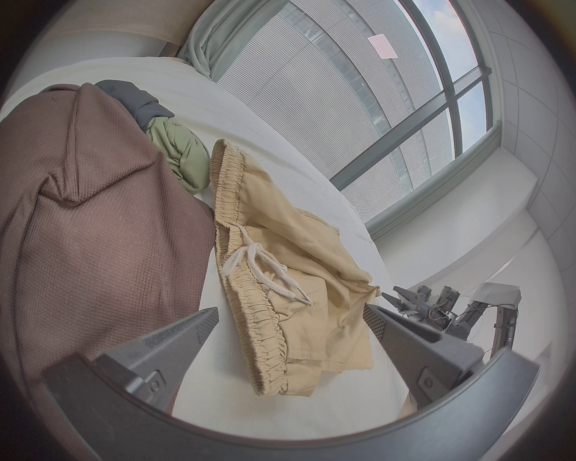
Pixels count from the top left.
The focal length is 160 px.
Order point (218,270) and point (179,207) by distance to the camera: which is closest? point (179,207)
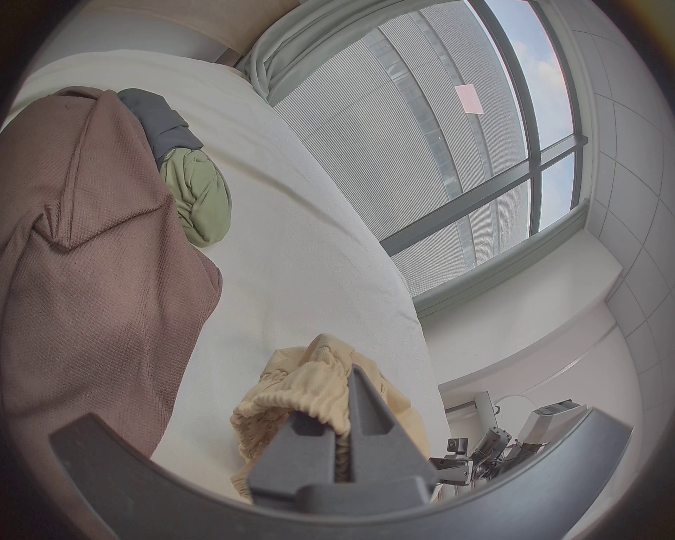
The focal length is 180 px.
Order point (250,210) and point (231,248) by distance to the camera: which is closest? point (231,248)
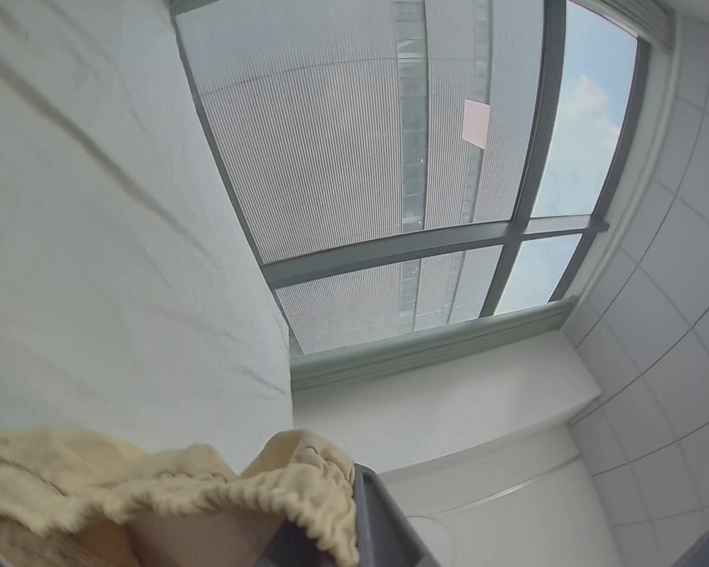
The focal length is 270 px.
Order point (198,337) and point (534,494) by distance to the camera: which is closest? point (198,337)
